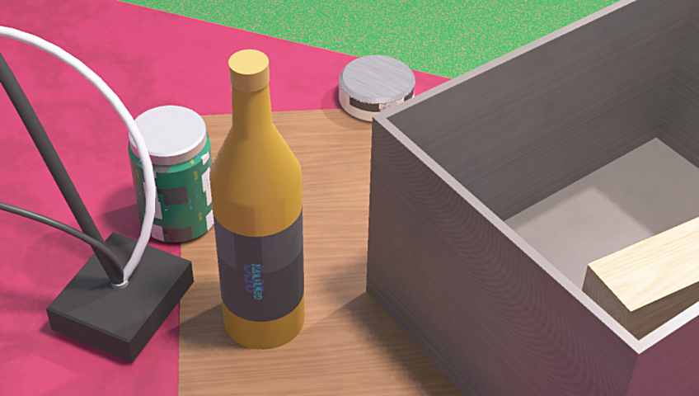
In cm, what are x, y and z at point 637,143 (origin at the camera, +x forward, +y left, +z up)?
(123.2, -31.3, 5.9)

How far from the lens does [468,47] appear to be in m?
2.663

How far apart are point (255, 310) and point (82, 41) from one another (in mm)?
524

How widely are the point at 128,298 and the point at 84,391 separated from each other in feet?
0.301

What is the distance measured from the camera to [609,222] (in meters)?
1.157

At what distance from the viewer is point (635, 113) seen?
1190 mm

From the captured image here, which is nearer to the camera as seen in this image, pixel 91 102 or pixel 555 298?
pixel 555 298

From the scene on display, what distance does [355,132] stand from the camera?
1255 millimetres

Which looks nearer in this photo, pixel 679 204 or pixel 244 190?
pixel 244 190

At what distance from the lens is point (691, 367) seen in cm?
85.0

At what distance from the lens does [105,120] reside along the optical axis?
4.153 ft

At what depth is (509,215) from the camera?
1155 millimetres

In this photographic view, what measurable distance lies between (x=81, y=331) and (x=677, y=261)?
0.542m

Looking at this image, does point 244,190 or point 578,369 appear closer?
point 578,369

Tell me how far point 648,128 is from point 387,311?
375 millimetres

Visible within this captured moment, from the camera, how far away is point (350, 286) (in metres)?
1.094

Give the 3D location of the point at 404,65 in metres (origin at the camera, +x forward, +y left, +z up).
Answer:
(1.284, -0.062, 0.150)

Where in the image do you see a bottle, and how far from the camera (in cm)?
(257,216), 91.7 cm
